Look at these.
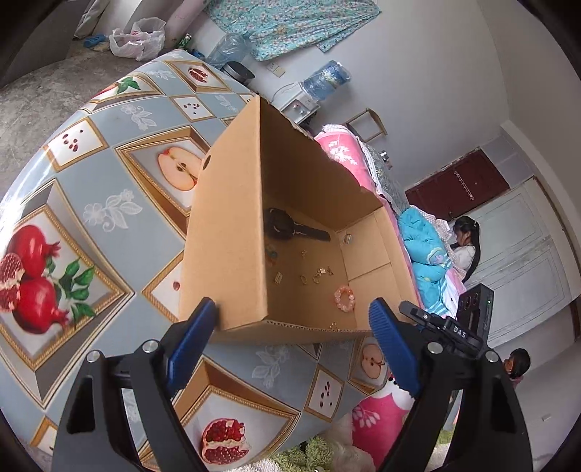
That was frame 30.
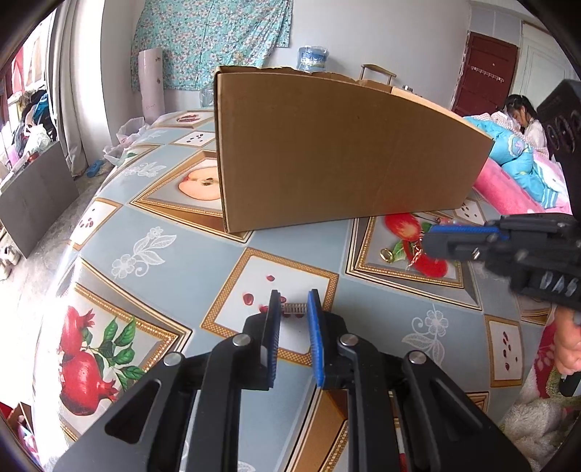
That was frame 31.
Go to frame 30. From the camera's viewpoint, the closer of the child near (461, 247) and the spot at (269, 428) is the spot at (269, 428).
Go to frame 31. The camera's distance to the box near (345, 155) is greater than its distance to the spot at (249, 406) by 0.049 m.
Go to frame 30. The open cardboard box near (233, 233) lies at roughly 0.135 m from the camera.
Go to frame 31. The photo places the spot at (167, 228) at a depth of 0.160 m.
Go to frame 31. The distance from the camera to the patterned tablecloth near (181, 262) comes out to 0.140 m.
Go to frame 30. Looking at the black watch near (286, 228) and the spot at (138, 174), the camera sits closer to the spot at (138, 174).
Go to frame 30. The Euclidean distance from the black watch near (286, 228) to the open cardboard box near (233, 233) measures 0.170 m.
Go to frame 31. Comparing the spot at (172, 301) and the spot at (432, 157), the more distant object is the spot at (432, 157).
